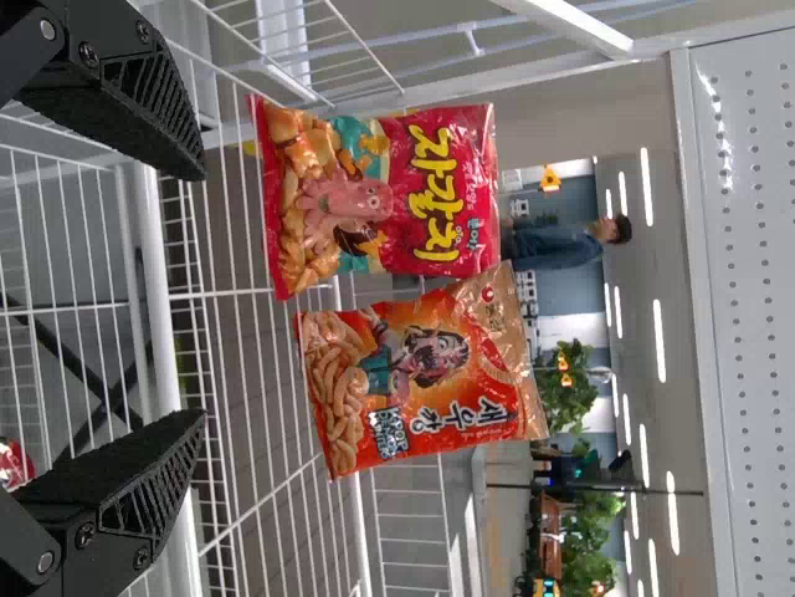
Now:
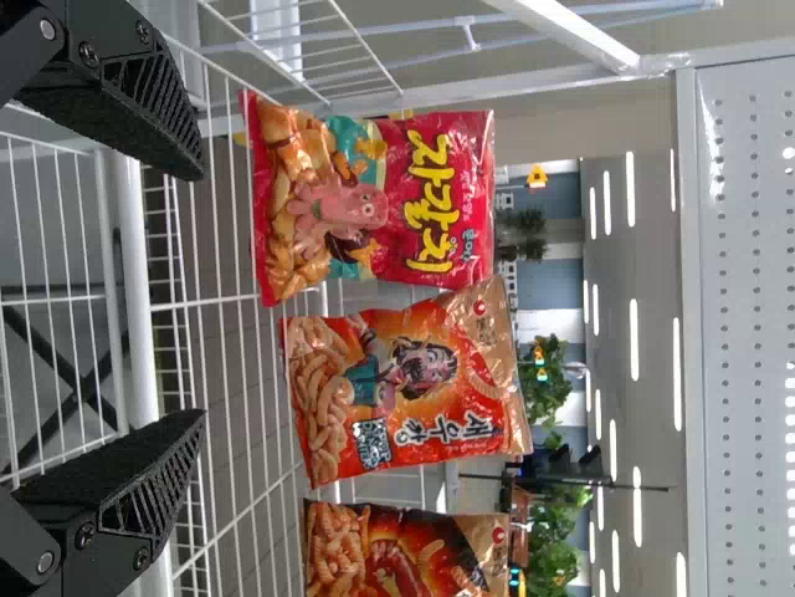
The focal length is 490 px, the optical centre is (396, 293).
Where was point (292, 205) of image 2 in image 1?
[301, 201]
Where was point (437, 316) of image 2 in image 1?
[447, 304]
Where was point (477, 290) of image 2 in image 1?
[485, 277]
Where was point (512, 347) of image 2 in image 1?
[523, 334]
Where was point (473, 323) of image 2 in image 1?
[483, 310]
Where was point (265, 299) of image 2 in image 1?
[278, 293]
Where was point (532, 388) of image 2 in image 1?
[557, 394]
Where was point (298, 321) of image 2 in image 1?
[312, 316]
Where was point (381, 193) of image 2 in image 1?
[386, 186]
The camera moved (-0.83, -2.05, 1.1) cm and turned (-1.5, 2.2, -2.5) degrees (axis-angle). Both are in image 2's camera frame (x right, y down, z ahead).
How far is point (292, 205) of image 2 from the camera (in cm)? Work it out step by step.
Same point in image 1: (301, 201)
Lens distortion: small
With the camera's turn undone = (301, 201) rotated by (1.5, -2.2, 2.5) degrees = (285, 182)
Shift in y = 182 - 205 = -23 px
Pixels from centre = 182 - 293 = -111 px
Depth = (focal length * move down - pixels from centre * move ahead) / shift = (490 * (-2.05) - (-111) * 1.1) / (-23) = (-1004.5 - (-122.1)) / (-23) = -882.4 / (-23) = 38.4 cm
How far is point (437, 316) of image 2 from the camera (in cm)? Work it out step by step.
Same point in image 1: (447, 304)
Lens distortion: small
With the camera's turn undone = (447, 304) rotated by (1.5, -2.2, 2.5) degrees = (428, 293)
Shift in y = 293 - 316 = -23 px
Pixels from centre = 293 - 293 = 0 px
Depth = (focal length * move down - pixels from centre * move ahead) / shift = (490 * (-2.05) - 0 * 1.1) / (-23) = (-1004.5 - 0) / (-23) = -1004.5 / (-23) = 43.7 cm
